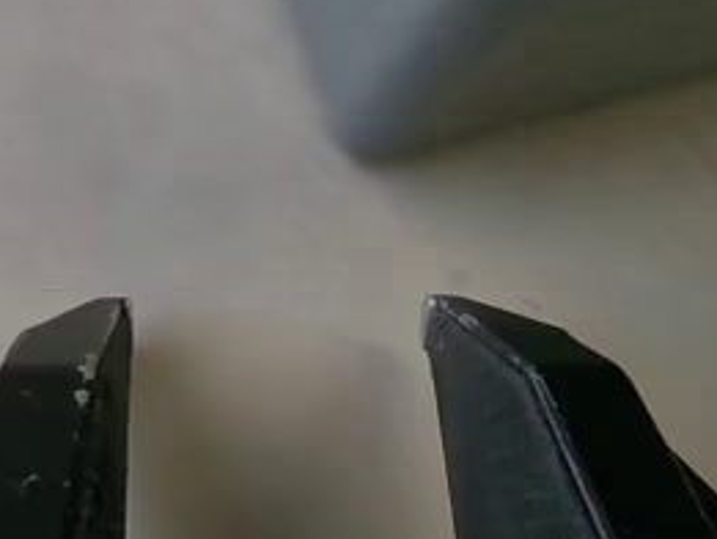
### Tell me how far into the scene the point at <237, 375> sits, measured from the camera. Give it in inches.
approx. 4.2 inches

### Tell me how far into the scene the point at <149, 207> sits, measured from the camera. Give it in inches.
approx. 4.3 inches

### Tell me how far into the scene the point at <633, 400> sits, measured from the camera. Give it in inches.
approx. 3.1 inches

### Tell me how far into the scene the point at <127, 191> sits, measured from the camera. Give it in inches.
approx. 4.3 inches

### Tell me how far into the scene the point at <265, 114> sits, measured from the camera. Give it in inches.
approx. 4.5 inches

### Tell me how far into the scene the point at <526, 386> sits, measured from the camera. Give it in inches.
approx. 3.1 inches

